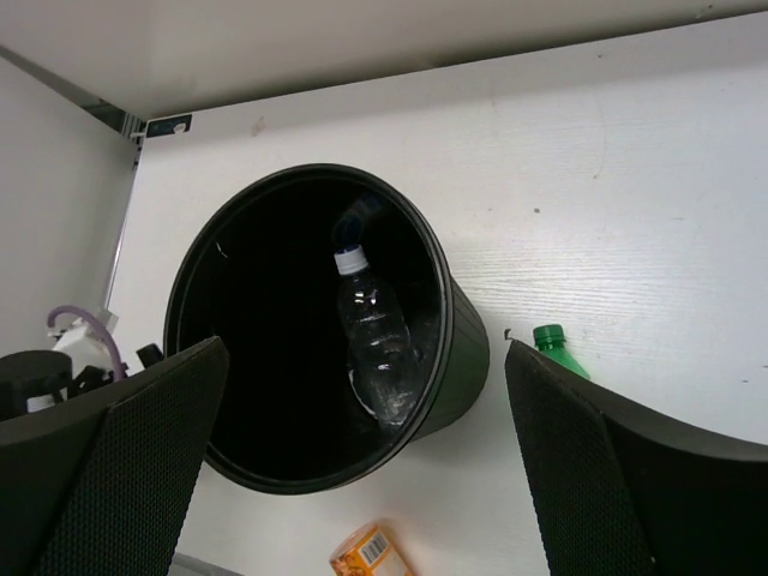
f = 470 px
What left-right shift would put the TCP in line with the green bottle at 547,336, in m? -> Approximately 0.173 m to the right.
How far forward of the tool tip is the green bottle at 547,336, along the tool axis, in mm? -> That'd be 192 mm.
